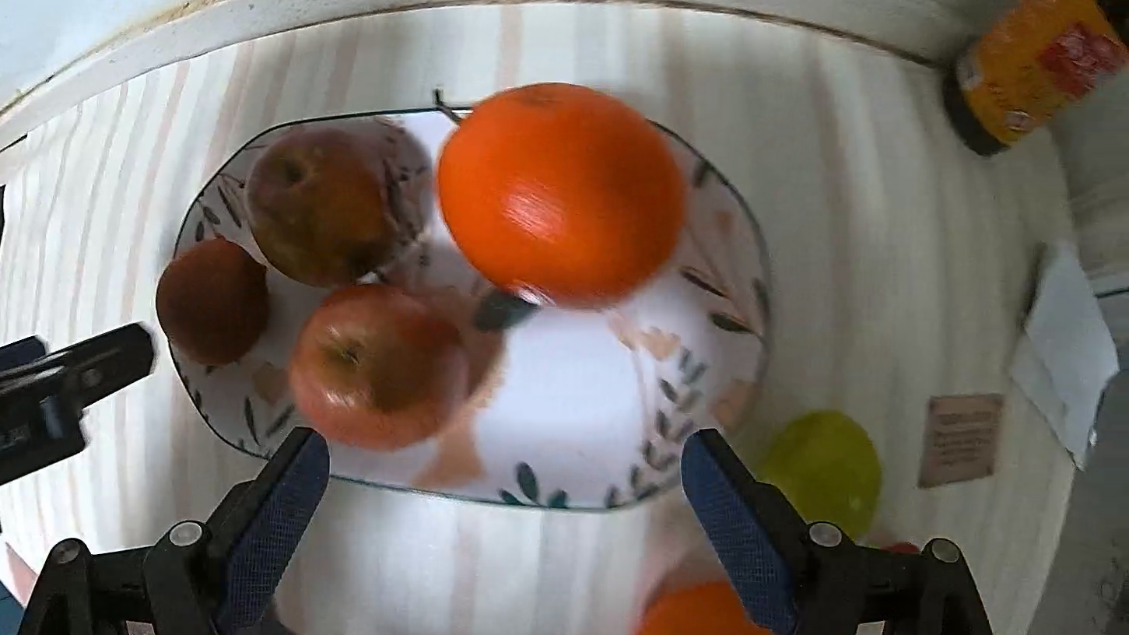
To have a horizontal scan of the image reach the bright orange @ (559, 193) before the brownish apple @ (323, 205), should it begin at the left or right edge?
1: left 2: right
2

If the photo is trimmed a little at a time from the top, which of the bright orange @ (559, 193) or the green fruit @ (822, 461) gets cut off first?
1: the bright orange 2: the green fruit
1

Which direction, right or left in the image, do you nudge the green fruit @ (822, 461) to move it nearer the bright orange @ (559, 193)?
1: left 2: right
1

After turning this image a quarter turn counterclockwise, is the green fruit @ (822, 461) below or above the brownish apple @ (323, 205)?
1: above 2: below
1

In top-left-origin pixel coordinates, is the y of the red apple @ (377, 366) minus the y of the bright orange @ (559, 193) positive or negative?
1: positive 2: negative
1

